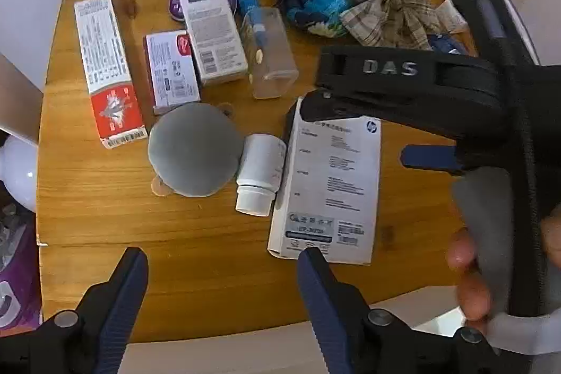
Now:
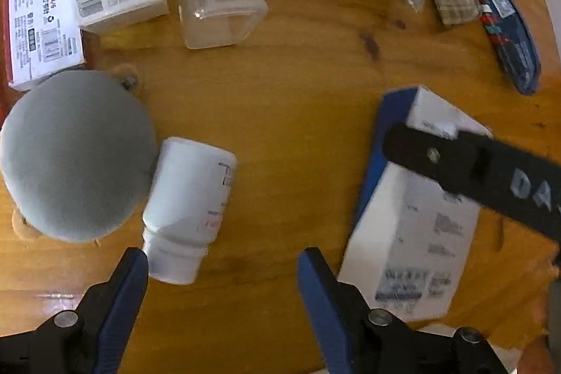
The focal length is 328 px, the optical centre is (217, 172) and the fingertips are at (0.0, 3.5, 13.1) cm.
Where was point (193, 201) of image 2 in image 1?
[266, 165]
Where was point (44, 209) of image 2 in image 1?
[178, 176]
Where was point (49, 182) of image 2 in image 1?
[183, 160]
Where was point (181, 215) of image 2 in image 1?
[260, 172]
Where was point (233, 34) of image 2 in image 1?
[278, 90]
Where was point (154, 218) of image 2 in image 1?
[244, 176]
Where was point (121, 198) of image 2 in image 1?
[226, 166]
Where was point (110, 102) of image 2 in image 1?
[218, 120]
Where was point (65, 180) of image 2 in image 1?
[192, 159]
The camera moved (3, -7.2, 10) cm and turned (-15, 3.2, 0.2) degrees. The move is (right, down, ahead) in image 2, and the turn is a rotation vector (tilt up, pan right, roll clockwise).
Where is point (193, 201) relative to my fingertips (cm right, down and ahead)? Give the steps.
In image 1: (266, 165)
Lens distortion: small
Corrected for the turn = (266, 165) rotated by (15, -3.2, -0.2) degrees = (249, 77)
Parallax in y = 77 - 201 = -124 px
Pixels from centre = 77 - 172 = -95 px
Depth = (focal length * move down - pixels from centre * move ahead) / parallax = (328 * (-7.2) - (-95) * 10) / (-124) = (-2361.6 - (-950)) / (-124) = -1411.6 / (-124) = 11.4 cm
Right of the camera = (x - centre x) * depth / focal length = (193 - 217) * 11.4 / 328 = -0.8 cm
Down from the camera = (y - centre y) * depth / focal length = (201 - 172) * 11.4 / 328 = 1.0 cm
Offset = (right, down, depth) - fingertips = (-0.8, 1.0, 11.4) - (0.0, 3.5, 13.1) = (-0.8, -2.5, -1.7) cm
Would the fingertips close on that exact spot? no
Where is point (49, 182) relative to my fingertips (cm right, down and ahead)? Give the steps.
In image 1: (183, 160)
Lens distortion: too large to triangulate
Estimated depth ~ 11.2 cm
Right of the camera ~ -6.3 cm
Down from the camera ~ 0.4 cm
Offset = (right, down, depth) - fingertips = (-6.3, 0.4, 11.2) - (0.0, 3.5, 13.1) = (-6.3, -3.1, -1.9) cm
Would the fingertips close on that exact spot? no
